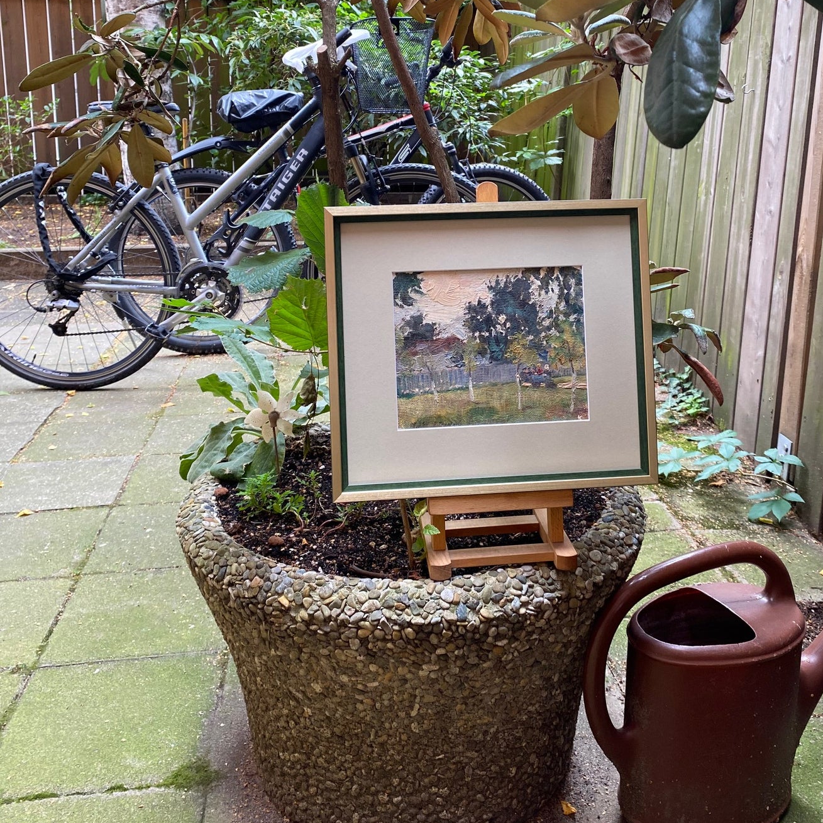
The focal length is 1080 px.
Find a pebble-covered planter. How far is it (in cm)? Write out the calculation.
Position in the image: (410, 681)
Edge pixels: (243, 681), (580, 685)
Span in pixels = sqrt((580 - 243)**2 + (685 - 681)**2) = 337 px
Physical span ~ 39.2 cm
Depth = focal length * physical span / span in pixels = 1080 * 39.2 / 337 = 125.6 cm
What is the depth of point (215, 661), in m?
1.726
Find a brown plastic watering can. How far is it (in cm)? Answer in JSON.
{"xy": [712, 696], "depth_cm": 124.8}
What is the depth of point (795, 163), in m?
2.180
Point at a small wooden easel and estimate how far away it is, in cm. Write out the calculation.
Position in the image: (499, 525)
Edge pixels: (488, 183), (499, 565)
Span in pixels = sqrt((499 - 488)**2 + (565 - 183)**2) = 382 px
Physical span ~ 44.5 cm
Depth = focal length * physical span / span in pixels = 1080 * 44.5 / 382 = 125.8 cm
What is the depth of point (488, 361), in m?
1.245
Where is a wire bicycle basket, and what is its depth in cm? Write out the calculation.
Position in the image: (383, 70)
Edge pixels: (370, 112), (412, 20)
Span in pixels = sqrt((412 - 370)**2 + (112 - 20)**2) = 101 px
Physical span ~ 32.3 cm
Depth = focal length * physical span / span in pixels = 1080 * 32.3 / 101 = 345.4 cm
